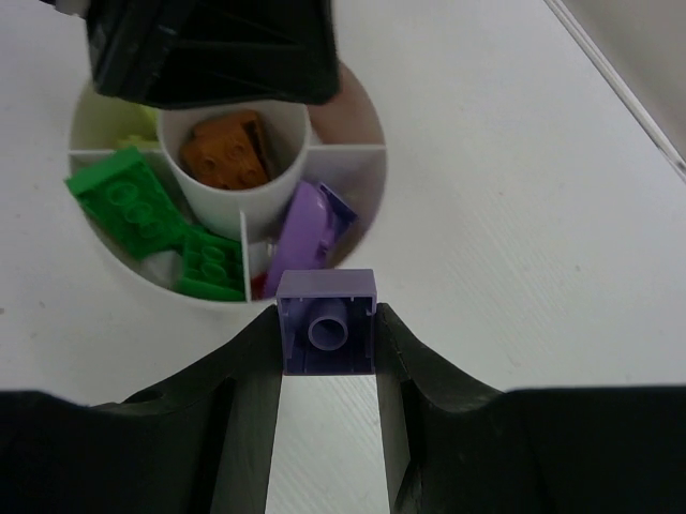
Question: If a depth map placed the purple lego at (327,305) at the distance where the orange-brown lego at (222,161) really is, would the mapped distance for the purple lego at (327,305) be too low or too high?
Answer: Too high

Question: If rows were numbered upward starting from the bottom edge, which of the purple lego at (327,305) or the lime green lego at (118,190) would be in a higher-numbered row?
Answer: The lime green lego

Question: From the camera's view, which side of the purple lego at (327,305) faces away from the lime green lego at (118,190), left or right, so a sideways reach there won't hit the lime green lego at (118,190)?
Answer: Right

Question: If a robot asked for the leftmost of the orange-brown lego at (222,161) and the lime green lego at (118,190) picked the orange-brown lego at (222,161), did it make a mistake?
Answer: Yes

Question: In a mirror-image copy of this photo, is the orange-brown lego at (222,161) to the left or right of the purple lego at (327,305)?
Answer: Right

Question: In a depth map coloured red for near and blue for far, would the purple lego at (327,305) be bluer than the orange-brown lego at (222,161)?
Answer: No

